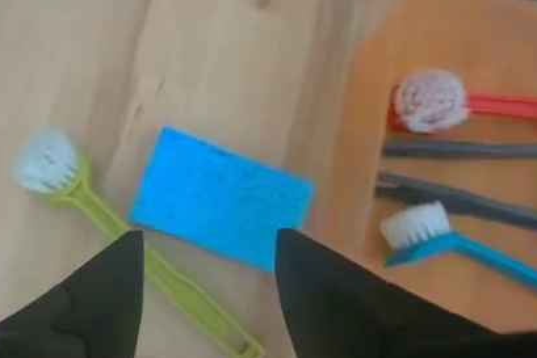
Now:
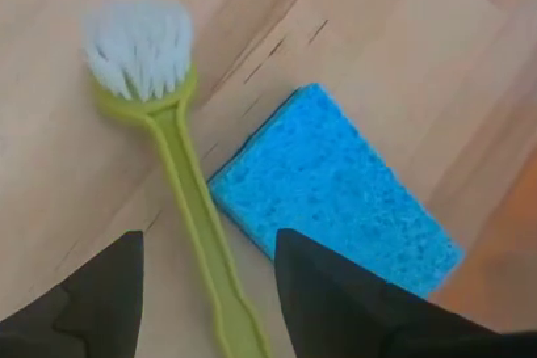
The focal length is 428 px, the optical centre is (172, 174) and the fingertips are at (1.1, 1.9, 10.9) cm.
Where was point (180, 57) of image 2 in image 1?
[66, 157]
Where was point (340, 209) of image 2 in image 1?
[216, 194]
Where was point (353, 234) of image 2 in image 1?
[230, 205]
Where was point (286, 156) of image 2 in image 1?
[166, 178]
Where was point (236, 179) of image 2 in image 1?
[141, 205]
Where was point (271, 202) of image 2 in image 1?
[168, 209]
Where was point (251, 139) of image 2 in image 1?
[141, 177]
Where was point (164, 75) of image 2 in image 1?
[63, 171]
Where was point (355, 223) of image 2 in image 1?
[229, 198]
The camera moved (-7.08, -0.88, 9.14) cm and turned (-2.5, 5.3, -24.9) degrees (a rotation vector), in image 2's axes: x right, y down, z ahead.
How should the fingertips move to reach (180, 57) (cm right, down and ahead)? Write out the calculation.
Match in image 1: (66, 157)
Lens distortion: small
Without the rotation = (66, 157) rotated by (2.5, -5.3, 24.9) degrees = (45, 85)
Disparity in x = 45 - 180 = -135 px
Pixels from centre = 45 - 172 = -127 px
Depth = (focal length × move right - pixels from centre × move ahead) / disparity = (428 × (-7.08) - (-127) × 9.14) / (-135) = (-3030.24 - (-1160.78)) / (-135) = -1869.46 / (-135) = 13.8 cm
Right of the camera = (x - centre x) × depth / focal length = (180 - 172) × 13.8 / 428 = 0.3 cm
Down from the camera = (y - centre y) × depth / focal length = (57 - 174) × 13.8 / 428 = -3.8 cm
From the fingertips = (right, down, depth) - fingertips = (0.3, -3.8, 13.8) - (1.1, 1.9, 10.9) = (-0.8, -5.7, 2.9) cm
Is that point where the fingertips would close? no
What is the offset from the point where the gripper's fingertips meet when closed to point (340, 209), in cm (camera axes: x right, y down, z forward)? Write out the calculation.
Match in image 1: (216, 194)
Lens distortion: small
Without the rotation = (216, 194) rotated by (2.5, -5.3, 24.9) degrees = (169, 184)
Disparity in x = 169 - 340 = -171 px
Pixels from centre = 169 - 172 = -3 px
Depth = (focal length × move right - pixels from centre × move ahead) / disparity = (428 × (-7.08) - (-3) × 9.14) / (-171) = (-3030.24 - (-27.42)) / (-171) = -3002.82 / (-171) = 17.6 cm
Right of the camera = (x - centre x) × depth / focal length = (340 - 172) × 17.6 / 428 = 6.9 cm
Down from the camera = (y - centre y) × depth / focal length = (209 - 174) × 17.6 / 428 = 1.4 cm
From the fingertips = (right, down, depth) - fingertips = (6.9, 1.4, 17.6) - (1.1, 1.9, 10.9) = (5.8, -0.5, 6.7) cm
Is that point where the fingertips would close? no
